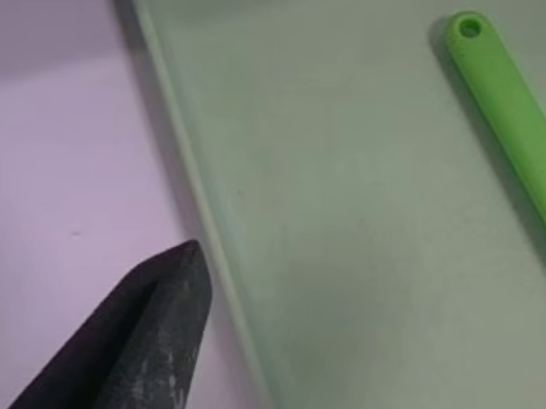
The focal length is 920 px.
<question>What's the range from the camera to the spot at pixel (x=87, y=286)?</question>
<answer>0.251 m.</answer>
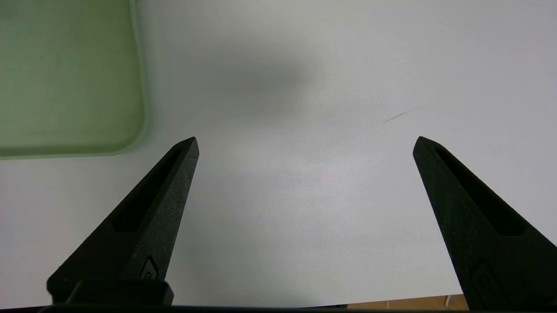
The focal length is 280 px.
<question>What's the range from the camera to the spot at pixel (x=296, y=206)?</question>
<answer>0.251 m.</answer>
